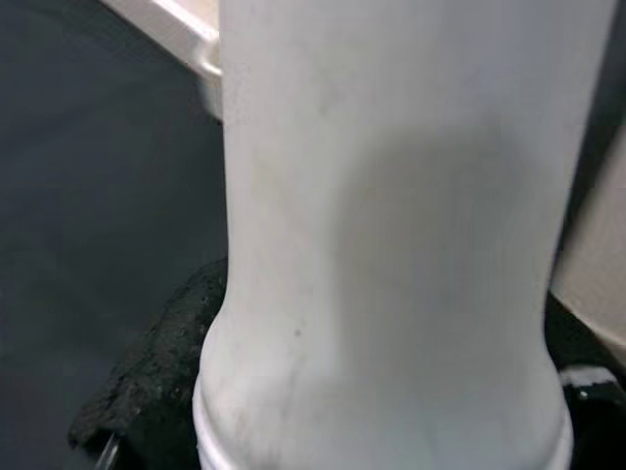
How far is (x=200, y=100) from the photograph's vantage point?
0.263m

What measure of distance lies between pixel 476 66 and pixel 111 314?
170 millimetres

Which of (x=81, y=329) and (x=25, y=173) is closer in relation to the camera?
(x=81, y=329)

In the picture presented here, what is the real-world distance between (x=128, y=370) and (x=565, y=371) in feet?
0.226

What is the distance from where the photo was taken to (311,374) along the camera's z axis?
5.5cm

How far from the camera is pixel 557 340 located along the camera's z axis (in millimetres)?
68

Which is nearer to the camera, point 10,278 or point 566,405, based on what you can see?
point 566,405

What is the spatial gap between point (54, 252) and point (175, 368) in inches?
6.37

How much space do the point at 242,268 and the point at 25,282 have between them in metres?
0.166

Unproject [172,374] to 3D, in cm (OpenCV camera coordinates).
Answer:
(-2.2, 2.1, 6.0)

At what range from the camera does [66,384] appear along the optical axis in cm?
15.0

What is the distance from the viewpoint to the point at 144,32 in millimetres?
312

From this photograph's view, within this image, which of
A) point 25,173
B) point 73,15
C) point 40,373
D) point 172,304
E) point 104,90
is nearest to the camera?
point 172,304

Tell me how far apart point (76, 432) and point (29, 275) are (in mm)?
156

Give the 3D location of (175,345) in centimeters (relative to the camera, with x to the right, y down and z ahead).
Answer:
(-2.3, 1.8, 6.4)

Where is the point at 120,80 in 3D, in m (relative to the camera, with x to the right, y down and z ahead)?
(-0.136, -0.107, 0.272)

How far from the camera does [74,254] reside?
18.5 cm

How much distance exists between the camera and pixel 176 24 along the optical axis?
0.952 feet

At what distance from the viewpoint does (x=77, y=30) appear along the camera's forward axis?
30.7 centimetres

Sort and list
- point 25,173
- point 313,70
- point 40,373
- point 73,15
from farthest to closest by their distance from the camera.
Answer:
point 73,15 → point 25,173 → point 40,373 → point 313,70

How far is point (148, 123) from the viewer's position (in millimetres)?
245

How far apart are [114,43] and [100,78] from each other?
0.159 ft

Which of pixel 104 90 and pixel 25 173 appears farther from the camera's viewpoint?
pixel 104 90
